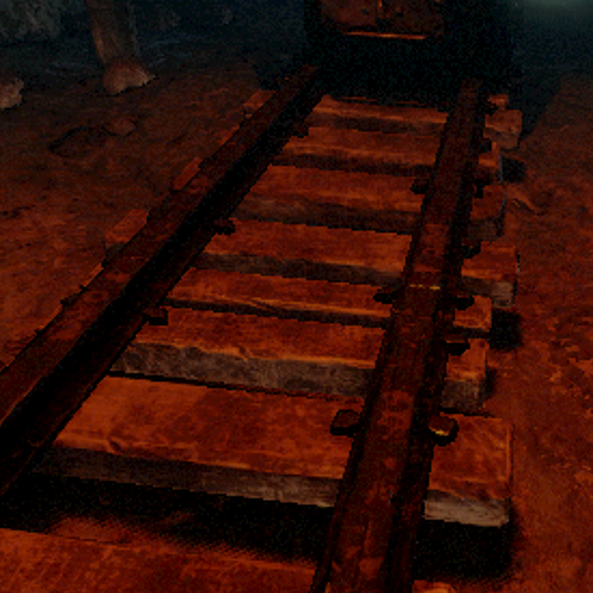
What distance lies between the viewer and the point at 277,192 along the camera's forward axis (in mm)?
2334

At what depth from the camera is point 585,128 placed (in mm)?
3418

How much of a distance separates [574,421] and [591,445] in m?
0.09

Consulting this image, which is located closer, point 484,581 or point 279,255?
point 484,581

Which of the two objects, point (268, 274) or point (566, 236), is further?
point (566, 236)

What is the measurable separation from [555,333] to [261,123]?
1.29 meters

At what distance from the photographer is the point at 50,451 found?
1440 mm

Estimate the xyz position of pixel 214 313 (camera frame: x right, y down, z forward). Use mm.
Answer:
(-180, 50, 1752)

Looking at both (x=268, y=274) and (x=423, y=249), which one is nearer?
(x=423, y=249)

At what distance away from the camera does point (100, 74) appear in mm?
4657

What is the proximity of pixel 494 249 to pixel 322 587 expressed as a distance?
1243 mm

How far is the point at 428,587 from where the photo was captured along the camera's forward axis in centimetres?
104

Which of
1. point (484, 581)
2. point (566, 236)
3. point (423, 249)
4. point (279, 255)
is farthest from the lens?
point (566, 236)

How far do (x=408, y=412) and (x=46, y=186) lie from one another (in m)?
2.28

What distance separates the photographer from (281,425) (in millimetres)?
1394

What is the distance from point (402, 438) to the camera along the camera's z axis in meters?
1.20

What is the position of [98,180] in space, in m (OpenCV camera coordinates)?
(-0.81, -0.48, 3.26)

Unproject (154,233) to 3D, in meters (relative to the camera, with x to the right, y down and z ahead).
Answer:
(-0.34, -0.15, 1.92)

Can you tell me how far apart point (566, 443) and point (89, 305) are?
45.1 inches

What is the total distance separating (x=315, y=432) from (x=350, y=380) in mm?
239

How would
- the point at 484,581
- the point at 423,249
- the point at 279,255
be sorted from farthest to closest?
1. the point at 279,255
2. the point at 423,249
3. the point at 484,581

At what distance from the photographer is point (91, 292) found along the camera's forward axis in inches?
66.7

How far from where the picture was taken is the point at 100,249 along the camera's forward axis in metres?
2.58
